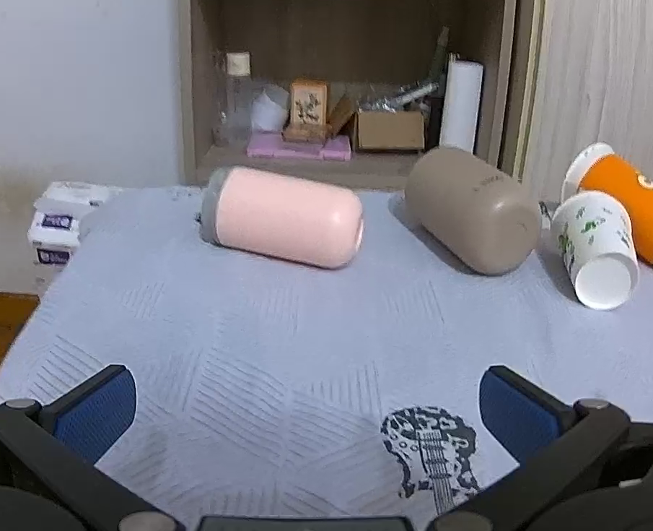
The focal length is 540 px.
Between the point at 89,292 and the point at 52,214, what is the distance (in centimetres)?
69.0

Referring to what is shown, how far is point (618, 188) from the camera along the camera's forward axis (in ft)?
1.481

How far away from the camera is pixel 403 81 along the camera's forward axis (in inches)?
40.04

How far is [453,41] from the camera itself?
94.3 cm

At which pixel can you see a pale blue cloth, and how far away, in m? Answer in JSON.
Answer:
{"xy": [295, 332], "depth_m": 0.335}

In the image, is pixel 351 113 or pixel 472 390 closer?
pixel 472 390

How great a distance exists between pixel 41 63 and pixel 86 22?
154 mm

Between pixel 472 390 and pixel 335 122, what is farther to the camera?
pixel 335 122

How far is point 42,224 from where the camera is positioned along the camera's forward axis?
0.926 m

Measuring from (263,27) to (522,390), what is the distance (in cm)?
98.7

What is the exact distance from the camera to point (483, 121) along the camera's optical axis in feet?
2.714

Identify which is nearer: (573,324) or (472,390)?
(472,390)

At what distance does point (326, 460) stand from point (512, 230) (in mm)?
231

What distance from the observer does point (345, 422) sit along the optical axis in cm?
26.9

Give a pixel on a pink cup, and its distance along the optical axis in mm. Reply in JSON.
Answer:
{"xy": [283, 226], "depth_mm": 388}

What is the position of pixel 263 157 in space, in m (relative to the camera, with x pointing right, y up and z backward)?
(-0.104, 0.178, -0.874)

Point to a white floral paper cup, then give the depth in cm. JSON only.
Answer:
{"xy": [594, 261], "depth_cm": 35.9}

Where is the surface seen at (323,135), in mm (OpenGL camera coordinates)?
(-4, 222, -903)

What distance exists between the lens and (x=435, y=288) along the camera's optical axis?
39.0 cm

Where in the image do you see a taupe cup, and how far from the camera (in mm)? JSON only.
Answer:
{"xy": [472, 219], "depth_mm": 385}

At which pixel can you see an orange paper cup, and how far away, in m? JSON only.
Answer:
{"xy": [638, 217], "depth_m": 0.432}

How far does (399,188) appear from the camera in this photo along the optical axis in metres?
0.802
